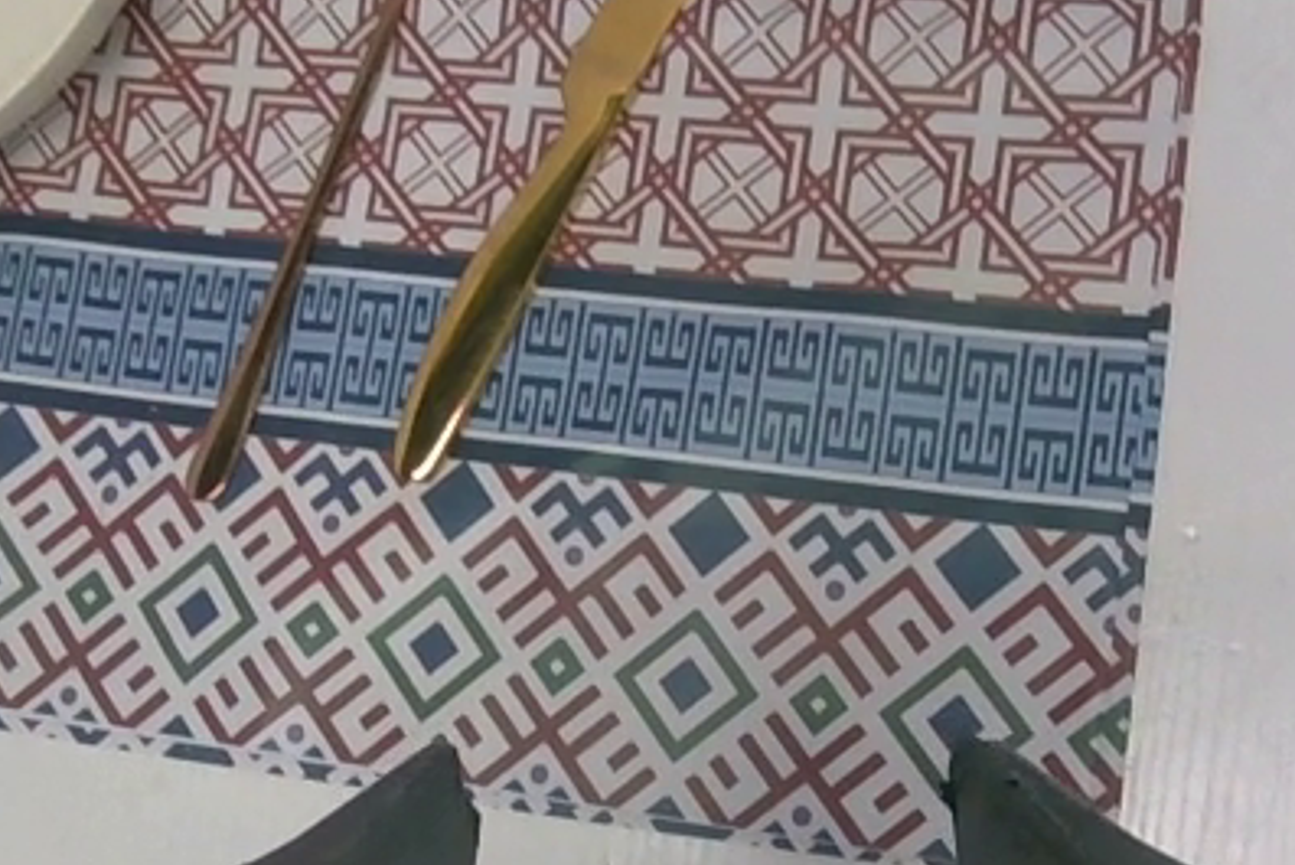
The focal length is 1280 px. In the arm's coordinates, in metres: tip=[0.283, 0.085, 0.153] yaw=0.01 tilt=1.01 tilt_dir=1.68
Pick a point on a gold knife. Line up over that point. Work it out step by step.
Gold knife: pixel (578, 168)
Going straight down, the gripper lands at: (817, 774)
Gap right in the picture ≈ -0.056 m
Gap up in the picture ≈ 0.147 m
Picture right, in the arm's axes = (cos(yaw), sin(yaw)) = (cos(0.01), sin(0.01)) = (1.000, 0.010)
Picture up, in the arm's axes = (-sin(yaw), cos(yaw)) = (-0.010, 1.000)
Move = gap right · picture right + gap up · picture up = -0.056 · (1.000, 0.010) + 0.147 · (-0.010, 1.000) = (-0.057, 0.146) m
Target = tip + move = (0.283, 0.085) + (-0.057, 0.146) = (0.226, 0.231) m
Length of the move = √((-0.057)² + 0.146²) = 0.157 m
Lined up already (within 0.02 m)? 0.157 ≥ 0.02, so no
